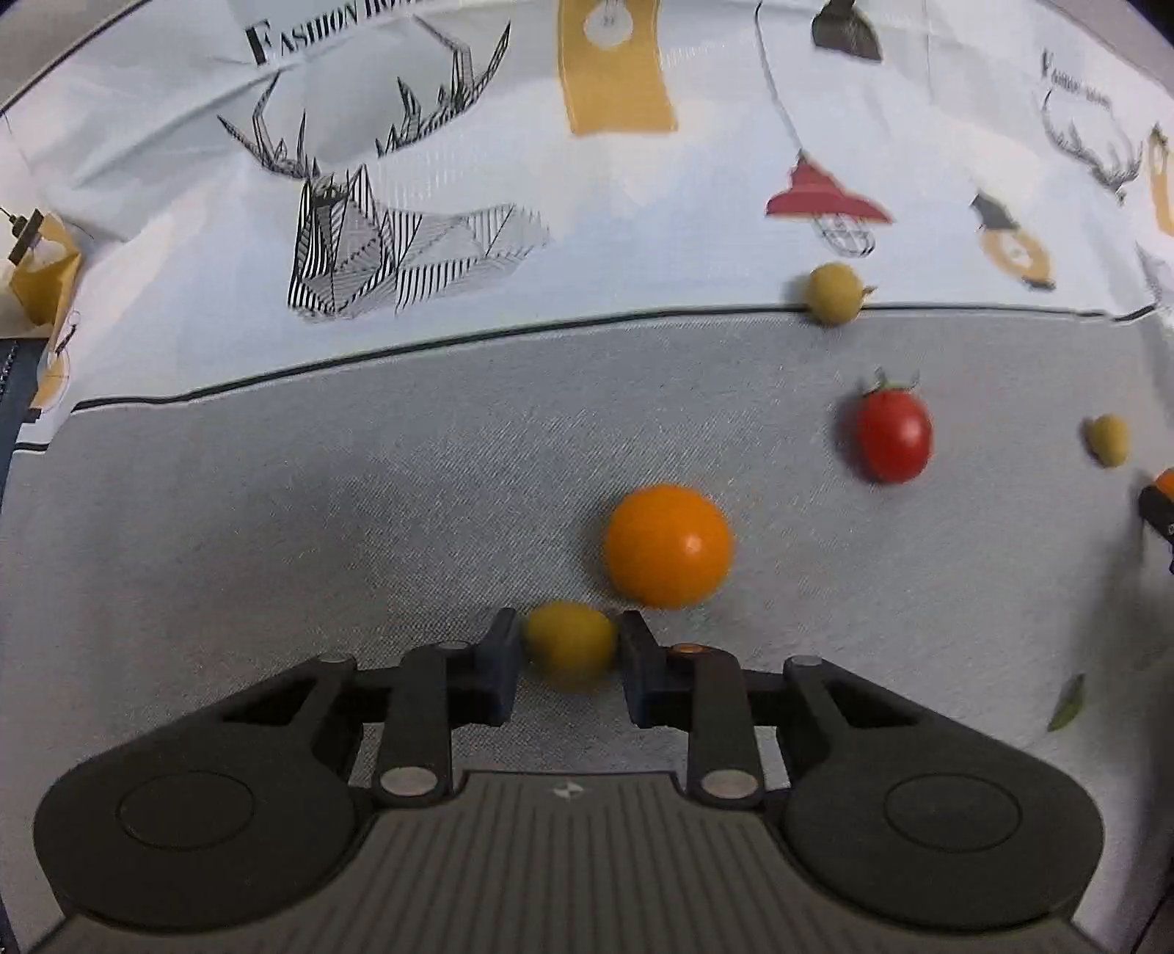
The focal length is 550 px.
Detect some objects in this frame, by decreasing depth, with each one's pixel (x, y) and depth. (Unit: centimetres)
red tomato: [894, 430], 17.0 cm
orange fruit: [665, 546], 15.4 cm

